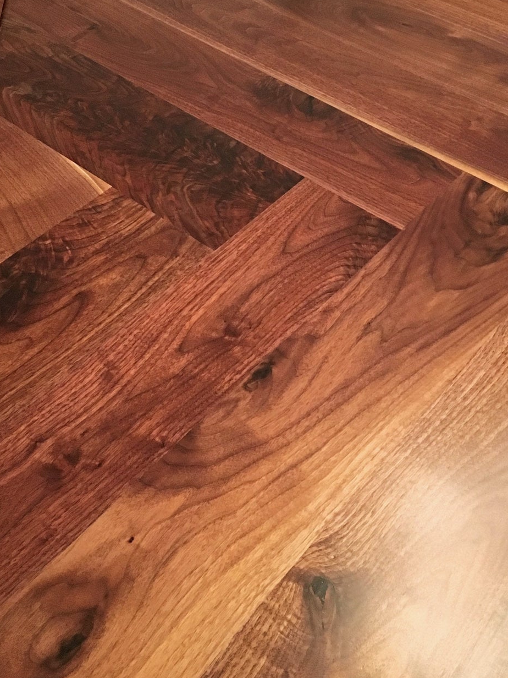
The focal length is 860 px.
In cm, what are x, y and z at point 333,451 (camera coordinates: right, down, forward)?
(6, 9, 67)

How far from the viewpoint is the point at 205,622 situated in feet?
1.93

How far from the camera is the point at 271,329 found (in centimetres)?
75

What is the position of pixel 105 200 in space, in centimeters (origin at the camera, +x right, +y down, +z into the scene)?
(-15, -14, 87)

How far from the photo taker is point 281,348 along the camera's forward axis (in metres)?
0.74

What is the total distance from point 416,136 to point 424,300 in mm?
243

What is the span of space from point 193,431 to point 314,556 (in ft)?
0.45

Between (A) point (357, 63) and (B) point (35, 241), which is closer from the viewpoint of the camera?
(B) point (35, 241)

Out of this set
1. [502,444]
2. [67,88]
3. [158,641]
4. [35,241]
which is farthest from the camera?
[67,88]

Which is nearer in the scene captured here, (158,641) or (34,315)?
(158,641)

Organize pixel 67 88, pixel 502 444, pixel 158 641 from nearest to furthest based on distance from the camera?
pixel 158 641, pixel 502 444, pixel 67 88

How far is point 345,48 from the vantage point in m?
1.05

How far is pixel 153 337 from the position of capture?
0.75 meters

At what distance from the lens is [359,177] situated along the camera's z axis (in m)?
0.90

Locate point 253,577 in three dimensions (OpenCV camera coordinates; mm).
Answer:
(0, 164, 608)

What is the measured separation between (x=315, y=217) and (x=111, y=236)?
0.20 m

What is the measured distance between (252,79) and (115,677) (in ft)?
2.26

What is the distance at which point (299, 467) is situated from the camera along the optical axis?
664 mm

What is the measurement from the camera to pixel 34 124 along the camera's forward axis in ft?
3.12

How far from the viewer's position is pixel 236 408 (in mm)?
701

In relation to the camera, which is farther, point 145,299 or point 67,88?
point 67,88

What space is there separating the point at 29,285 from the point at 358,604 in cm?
41

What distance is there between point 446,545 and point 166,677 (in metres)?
0.21
